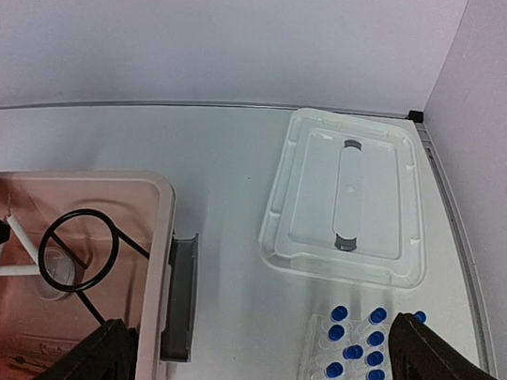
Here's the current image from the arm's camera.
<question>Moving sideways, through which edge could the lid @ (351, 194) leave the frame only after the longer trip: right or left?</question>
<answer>Left</answer>
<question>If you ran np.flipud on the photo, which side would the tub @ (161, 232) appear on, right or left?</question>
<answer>Left</answer>
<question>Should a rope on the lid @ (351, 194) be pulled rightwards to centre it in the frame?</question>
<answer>No</answer>
